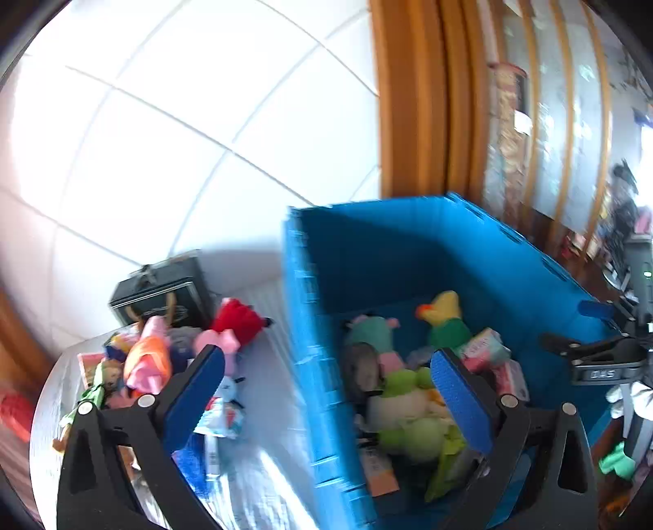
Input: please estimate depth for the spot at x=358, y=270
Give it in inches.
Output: 23.9 in
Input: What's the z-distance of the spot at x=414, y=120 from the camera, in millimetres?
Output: 627 mm
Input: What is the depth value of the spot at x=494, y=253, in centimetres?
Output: 41.4 cm
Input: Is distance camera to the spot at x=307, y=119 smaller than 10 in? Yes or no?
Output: no
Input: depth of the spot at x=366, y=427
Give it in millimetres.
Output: 346 mm
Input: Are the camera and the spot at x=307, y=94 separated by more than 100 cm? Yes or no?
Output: no
